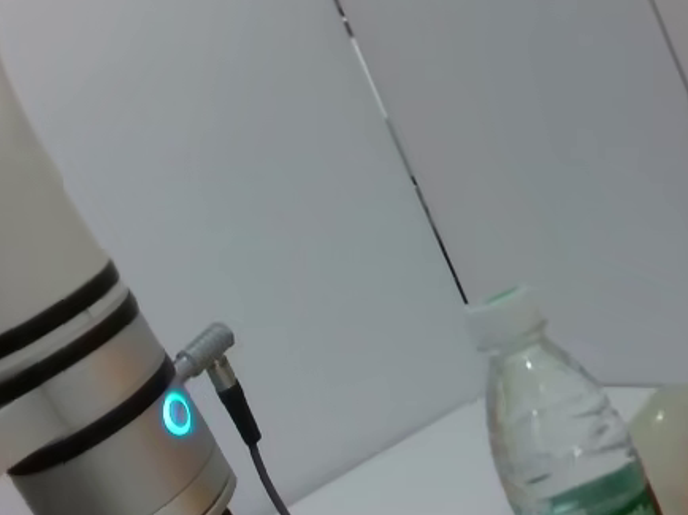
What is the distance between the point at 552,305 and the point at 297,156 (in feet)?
0.95

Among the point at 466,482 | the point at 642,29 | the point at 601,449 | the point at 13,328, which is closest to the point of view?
the point at 13,328

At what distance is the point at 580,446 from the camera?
0.40m

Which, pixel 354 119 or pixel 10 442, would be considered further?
pixel 354 119

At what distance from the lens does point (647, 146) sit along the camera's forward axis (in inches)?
27.18

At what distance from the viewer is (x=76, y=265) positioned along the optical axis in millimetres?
354

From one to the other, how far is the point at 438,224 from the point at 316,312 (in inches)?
6.36

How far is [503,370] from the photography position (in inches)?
16.15

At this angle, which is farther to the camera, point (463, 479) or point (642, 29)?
point (463, 479)

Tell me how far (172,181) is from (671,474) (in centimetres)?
54.8

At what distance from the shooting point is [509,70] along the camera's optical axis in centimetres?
79.3

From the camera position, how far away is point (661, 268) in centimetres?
73.0

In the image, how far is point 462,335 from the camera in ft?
3.30

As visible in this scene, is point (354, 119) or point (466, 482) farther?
point (354, 119)

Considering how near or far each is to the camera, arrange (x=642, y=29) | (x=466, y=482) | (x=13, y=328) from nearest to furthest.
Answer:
(x=13, y=328) < (x=642, y=29) < (x=466, y=482)

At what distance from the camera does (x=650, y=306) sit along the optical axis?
76.0 cm

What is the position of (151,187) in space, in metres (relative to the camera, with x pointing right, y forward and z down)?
(-0.181, 0.910, -0.066)

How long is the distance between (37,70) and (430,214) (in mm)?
407

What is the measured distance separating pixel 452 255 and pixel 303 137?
199mm

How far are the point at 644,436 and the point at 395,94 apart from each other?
0.50m

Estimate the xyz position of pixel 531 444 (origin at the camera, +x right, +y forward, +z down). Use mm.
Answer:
(79, 404, 78)

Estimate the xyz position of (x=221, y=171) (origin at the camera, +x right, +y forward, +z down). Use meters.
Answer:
(-0.119, 0.933, -0.083)

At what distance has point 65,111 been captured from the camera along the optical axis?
0.89m
